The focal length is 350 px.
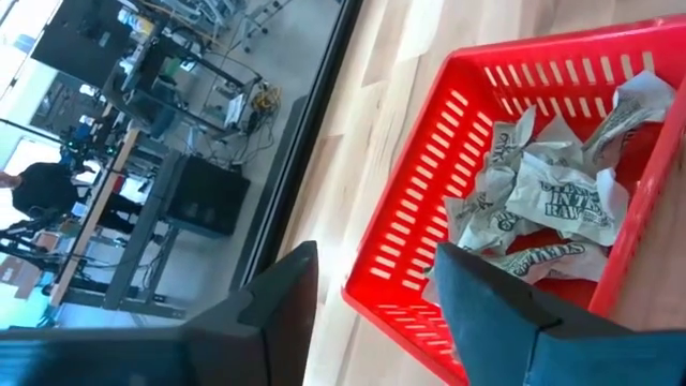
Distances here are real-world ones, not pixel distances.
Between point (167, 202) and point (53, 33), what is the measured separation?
1479 mm

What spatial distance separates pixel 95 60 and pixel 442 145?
323.2cm

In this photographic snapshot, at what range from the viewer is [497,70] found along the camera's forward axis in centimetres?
18.4

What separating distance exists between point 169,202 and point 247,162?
2.287ft

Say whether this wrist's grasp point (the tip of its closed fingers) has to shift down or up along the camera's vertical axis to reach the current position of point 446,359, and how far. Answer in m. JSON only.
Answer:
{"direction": "down", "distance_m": 0.048}

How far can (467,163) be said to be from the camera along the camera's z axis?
21.3 centimetres

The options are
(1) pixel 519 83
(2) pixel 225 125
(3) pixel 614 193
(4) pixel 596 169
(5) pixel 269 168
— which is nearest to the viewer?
(3) pixel 614 193

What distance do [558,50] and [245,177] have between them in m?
2.755

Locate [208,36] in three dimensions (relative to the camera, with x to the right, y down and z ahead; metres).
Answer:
(-1.431, -1.656, 3.586)

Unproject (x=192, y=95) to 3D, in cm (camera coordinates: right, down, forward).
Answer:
(-164.0, -107.0, 368.7)

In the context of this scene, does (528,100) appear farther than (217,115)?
No

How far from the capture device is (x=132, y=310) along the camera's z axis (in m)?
2.526

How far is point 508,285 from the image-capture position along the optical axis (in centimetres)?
7.4

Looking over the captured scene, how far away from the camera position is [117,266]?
2.522 meters

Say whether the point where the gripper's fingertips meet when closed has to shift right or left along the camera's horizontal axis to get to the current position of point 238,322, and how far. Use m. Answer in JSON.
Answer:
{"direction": "left", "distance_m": 0.028}

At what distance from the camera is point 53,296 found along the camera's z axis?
229.1 centimetres

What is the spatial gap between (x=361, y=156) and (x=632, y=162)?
0.201 m

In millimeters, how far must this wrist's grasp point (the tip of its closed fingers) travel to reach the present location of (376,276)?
91

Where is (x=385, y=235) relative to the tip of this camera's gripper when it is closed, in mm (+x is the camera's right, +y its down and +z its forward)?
(12, 3, 86)

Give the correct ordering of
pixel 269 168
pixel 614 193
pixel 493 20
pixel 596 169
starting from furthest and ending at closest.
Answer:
1. pixel 269 168
2. pixel 493 20
3. pixel 596 169
4. pixel 614 193

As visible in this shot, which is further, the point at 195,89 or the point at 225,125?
the point at 195,89

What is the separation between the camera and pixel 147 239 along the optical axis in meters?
2.547

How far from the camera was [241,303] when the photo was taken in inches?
2.61

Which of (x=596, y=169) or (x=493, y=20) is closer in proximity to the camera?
(x=596, y=169)

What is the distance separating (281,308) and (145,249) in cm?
293.7

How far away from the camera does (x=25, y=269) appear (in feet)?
9.152

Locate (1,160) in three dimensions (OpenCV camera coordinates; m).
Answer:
(-3.145, -0.328, 3.142)
